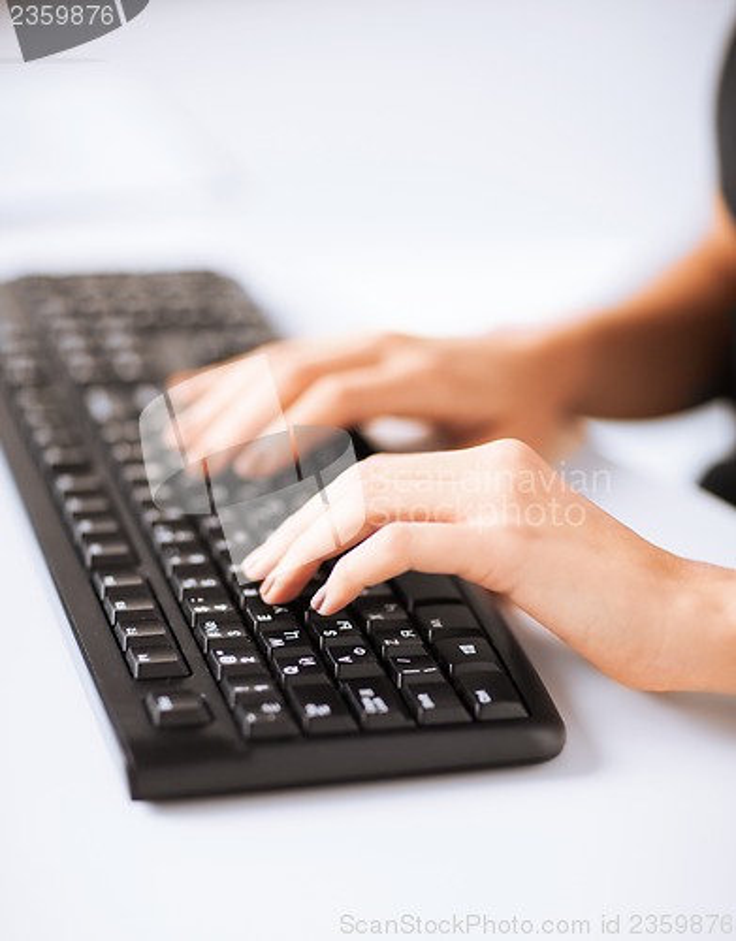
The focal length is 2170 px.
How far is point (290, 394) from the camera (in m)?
0.70
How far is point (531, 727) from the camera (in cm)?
56.2
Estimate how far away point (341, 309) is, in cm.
84.4
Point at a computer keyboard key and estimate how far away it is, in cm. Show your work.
Location: (490, 695)
Opposite edges: (458, 678), (526, 714)
Size in pixels = sqrt((526 - 458)**2 + (714 - 678)**2) = 77 px
Physical size ~ 2.0 cm
Distance from the camera = focal length * physical size / size in pixels = 2170 * 2.0 / 77 = 56.4 cm
